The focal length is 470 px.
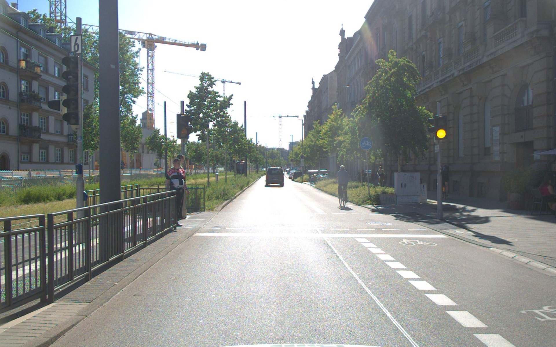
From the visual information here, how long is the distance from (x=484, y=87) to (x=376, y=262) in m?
18.3

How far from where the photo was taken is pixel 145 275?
673 centimetres

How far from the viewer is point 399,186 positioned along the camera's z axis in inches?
878

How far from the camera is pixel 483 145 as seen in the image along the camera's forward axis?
24099 millimetres

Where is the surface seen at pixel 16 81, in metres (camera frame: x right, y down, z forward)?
(-25.96, -8.30, 45.58)

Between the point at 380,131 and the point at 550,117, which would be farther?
the point at 380,131

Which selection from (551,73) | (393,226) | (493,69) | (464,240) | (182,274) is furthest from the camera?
(493,69)

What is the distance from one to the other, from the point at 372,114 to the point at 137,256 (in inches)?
737

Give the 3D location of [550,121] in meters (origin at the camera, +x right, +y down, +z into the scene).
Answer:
(10.16, -1.78, 17.70)

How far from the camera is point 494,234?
437 inches

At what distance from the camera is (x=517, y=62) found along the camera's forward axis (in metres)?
19.9

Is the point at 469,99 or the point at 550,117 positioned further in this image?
the point at 469,99

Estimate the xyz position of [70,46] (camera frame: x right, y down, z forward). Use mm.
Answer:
(-4318, -2414, 9527)

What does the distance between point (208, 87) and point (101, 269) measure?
18599 mm

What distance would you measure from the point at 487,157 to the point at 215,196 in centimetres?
1376

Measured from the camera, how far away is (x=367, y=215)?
16530 mm

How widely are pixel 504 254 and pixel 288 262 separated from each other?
4.15 m

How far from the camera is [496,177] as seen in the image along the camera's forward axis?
71.5ft

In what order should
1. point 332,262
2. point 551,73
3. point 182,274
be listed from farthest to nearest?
point 551,73
point 332,262
point 182,274

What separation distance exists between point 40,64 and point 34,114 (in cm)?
562

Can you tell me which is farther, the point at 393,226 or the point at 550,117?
the point at 550,117

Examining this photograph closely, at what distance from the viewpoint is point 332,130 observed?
44.5 m

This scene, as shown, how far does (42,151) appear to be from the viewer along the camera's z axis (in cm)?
5090
